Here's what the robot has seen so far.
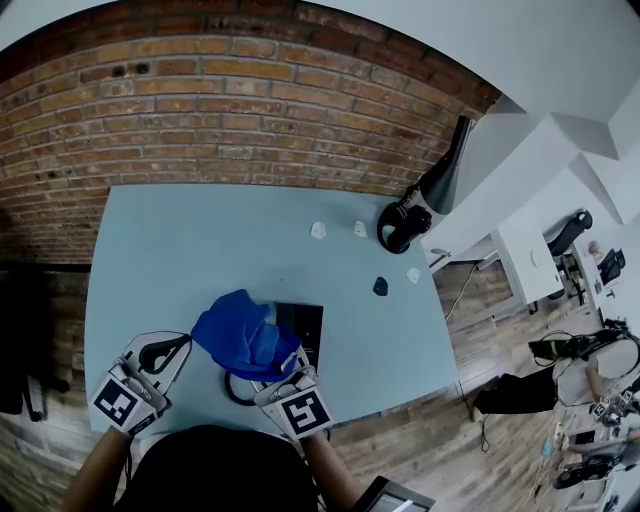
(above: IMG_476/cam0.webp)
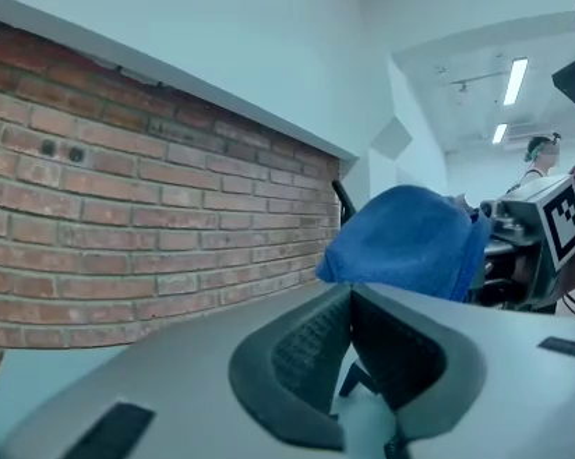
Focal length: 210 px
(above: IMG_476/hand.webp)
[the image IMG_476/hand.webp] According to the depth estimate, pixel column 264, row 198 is 0.78 meters from the camera.
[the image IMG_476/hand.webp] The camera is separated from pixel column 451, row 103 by 2.73 meters.
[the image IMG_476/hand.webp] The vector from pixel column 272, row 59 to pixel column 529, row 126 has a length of 6.52 meters.
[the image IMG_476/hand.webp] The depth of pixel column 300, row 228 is 0.91 meters.
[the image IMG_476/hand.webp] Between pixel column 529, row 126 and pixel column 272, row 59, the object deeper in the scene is pixel column 529, row 126.
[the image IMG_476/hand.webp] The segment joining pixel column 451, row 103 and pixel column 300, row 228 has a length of 4.22 meters.
